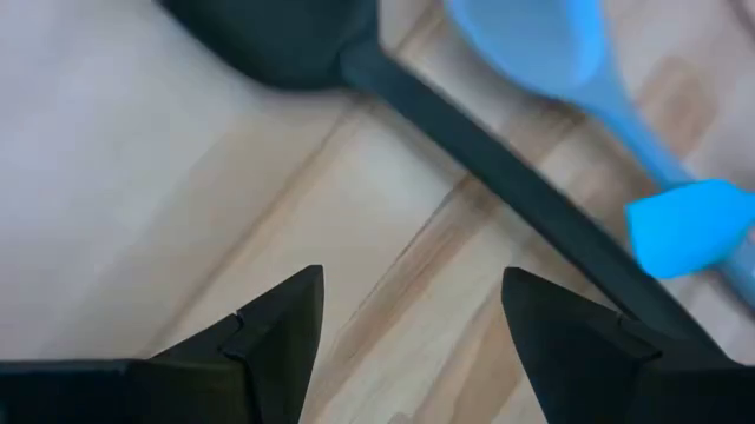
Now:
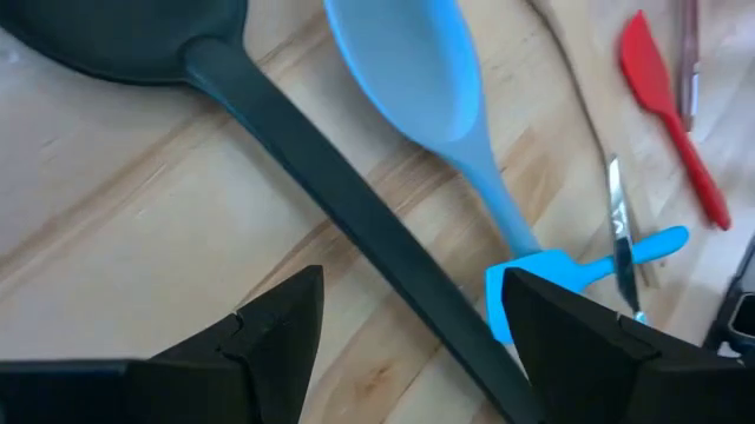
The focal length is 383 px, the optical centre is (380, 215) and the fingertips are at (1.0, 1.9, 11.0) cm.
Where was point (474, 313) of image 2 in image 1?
[619, 249]
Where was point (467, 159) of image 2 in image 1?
[595, 100]
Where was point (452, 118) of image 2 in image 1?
[575, 62]
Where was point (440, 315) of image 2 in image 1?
[583, 249]
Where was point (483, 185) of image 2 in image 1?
[616, 123]
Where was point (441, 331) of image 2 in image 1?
[585, 266]
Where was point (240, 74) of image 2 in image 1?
[382, 65]
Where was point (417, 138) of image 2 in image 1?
[539, 88]
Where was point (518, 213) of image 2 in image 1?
[662, 146]
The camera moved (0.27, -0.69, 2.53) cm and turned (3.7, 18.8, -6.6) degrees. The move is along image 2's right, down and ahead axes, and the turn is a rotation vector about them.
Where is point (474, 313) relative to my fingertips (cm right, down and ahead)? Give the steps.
Match in image 1: (619, 249)
Lens distortion: small
Without the rotation = (619, 249) rotated by (-3.7, -18.8, 6.6) degrees = (465, 286)
Shift in y = 286 - 313 = -27 px
Pixels from centre = 286 - 215 = 71 px
Depth = (focal length × move down - pixels from centre × move ahead) / shift = (383 × (-0.69) - 71 × 2.53) / (-27) = (-264.27 - 179.63) / (-27) = -443.9 / (-27) = 16.4 cm
Right of the camera = (x - centre x) × depth / focal length = (474 - 380) × 16.4 / 383 = 4.0 cm
Down from the camera = (y - centre y) × depth / focal length = (313 - 215) × 16.4 / 383 = 4.2 cm
From the fingertips = (right, down, depth) - fingertips = (4.0, 4.2, 16.4) - (1.0, 1.9, 11.0) = (3.0, 2.3, 5.4) cm
Would closing now pinch that exact spot? no
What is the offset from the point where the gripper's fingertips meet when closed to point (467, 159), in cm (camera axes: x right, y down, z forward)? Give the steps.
Match in image 1: (595, 100)
Lens distortion: small
Without the rotation = (595, 100) rotated by (-3.7, -18.8, 6.6) degrees = (458, 154)
Shift in x = 458 - 467 = -9 px, too small to triangulate
Depth ≈ 15.6 cm
Right of the camera = (x - centre x) × depth / focal length = (467 - 380) × 15.6 / 383 = 3.5 cm
Down from the camera = (y - centre y) × depth / focal length = (159 - 215) × 15.6 / 383 = -2.3 cm
From the fingertips = (right, down, depth) - fingertips = (3.5, -2.3, 15.6) - (1.0, 1.9, 11.0) = (2.5, -4.2, 4.6) cm
Would closing now pinch that exact spot? no
